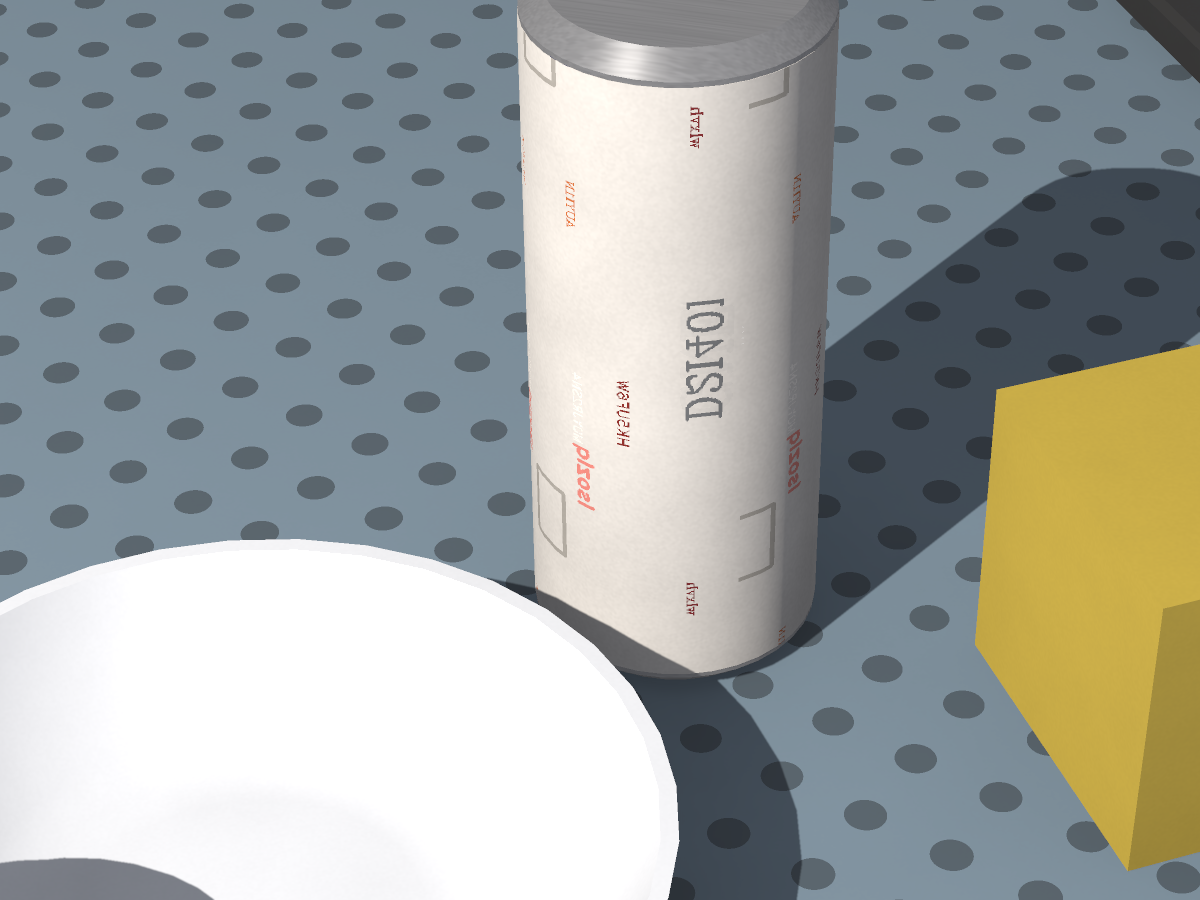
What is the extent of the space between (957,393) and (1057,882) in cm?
14.1

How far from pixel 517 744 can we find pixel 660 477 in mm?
53

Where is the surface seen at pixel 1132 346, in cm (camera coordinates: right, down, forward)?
(11.3, -2.2, 64.0)

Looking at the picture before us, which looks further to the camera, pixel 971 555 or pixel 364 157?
pixel 364 157

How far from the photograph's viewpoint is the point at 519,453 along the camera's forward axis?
0.61 m

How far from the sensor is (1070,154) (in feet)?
2.30

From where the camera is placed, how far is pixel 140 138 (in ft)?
2.33

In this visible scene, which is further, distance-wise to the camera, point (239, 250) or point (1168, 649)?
point (239, 250)

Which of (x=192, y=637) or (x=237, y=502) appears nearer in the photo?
(x=192, y=637)

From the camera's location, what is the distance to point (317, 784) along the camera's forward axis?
0.53 metres

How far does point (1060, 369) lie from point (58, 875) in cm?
24.1

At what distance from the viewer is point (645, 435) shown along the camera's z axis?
519 mm

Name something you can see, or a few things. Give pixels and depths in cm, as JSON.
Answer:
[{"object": "can", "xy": [677, 319], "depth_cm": 50.4}]

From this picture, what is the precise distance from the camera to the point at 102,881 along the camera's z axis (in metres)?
0.51

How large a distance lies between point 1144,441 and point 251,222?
244 millimetres

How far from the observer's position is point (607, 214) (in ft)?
1.62

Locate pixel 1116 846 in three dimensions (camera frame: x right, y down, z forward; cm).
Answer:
(8.9, 6.8, 52.1)

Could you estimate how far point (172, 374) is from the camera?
0.64 meters
